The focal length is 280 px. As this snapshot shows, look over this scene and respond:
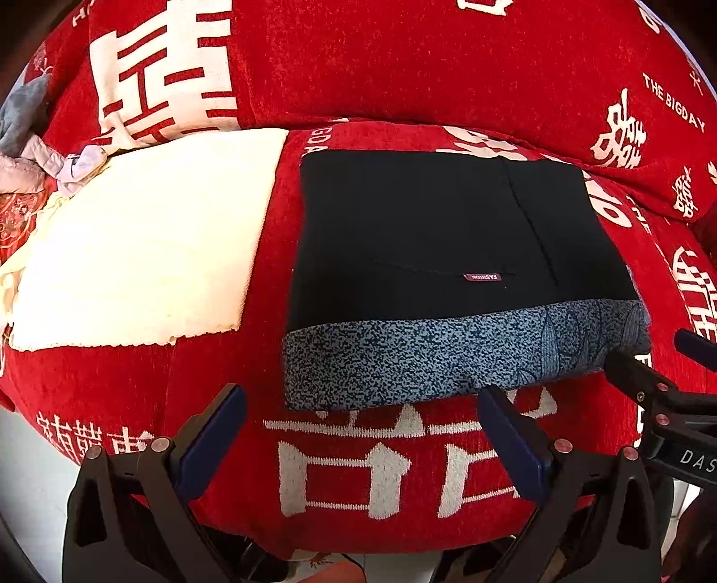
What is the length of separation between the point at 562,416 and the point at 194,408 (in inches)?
10.93

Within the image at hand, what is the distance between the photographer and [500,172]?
7.27 inches

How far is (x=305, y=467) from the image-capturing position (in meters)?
0.15

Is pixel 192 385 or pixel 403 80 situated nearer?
pixel 192 385

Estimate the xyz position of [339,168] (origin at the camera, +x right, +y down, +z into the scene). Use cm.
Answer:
(-1.6, -10.2, 18.8)

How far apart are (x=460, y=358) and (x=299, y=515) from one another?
0.484 feet

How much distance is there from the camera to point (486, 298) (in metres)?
0.13

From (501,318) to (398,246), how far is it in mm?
67

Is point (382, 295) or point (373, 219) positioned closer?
point (382, 295)

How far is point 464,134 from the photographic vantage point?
0.34 meters

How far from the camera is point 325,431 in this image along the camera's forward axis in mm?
159

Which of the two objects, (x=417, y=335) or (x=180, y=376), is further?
(x=180, y=376)

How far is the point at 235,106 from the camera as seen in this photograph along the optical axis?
322 millimetres

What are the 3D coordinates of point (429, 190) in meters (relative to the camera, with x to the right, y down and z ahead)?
(0.047, -0.078, 0.173)

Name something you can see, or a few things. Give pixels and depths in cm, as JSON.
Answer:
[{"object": "red cushion", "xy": [359, 471], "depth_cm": 15.2}, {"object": "cream cloth", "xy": [144, 242], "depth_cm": 23.1}, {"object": "pants", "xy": [448, 251], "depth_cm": 14.8}]

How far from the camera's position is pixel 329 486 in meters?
0.15

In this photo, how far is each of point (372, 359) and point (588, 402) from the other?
19.6 centimetres

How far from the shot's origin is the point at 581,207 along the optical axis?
173 mm
